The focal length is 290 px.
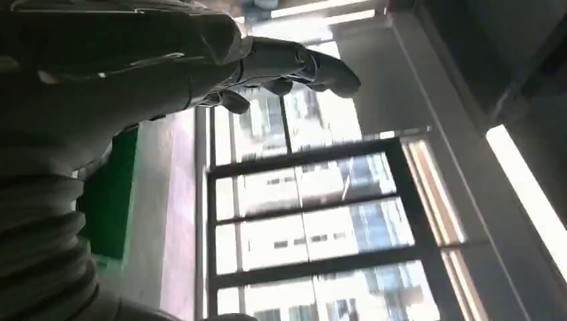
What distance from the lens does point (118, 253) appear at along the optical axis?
440 millimetres

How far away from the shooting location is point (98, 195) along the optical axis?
1.580ft

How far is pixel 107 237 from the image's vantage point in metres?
0.450
